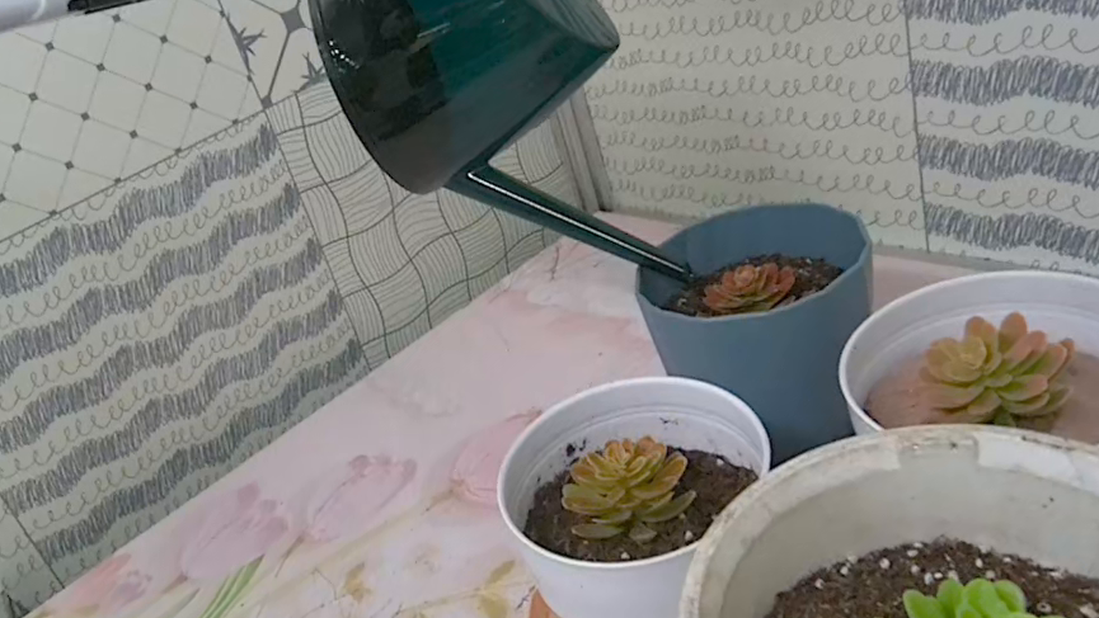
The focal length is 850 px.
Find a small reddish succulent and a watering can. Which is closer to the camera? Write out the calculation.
Small reddish succulent: at (997, 371), depth ~ 37.7 cm
Watering can: at (464, 32), depth ~ 49.7 cm
Compare the depths: 37.7 < 49.7
Closer to the camera: small reddish succulent
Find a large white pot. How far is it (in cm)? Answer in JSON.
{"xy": [1039, 498], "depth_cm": 30.7}
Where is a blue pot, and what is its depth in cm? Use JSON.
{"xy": [769, 354], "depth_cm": 47.4}
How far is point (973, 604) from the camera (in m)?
0.278
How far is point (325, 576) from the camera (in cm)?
62.1
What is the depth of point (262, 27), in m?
0.776
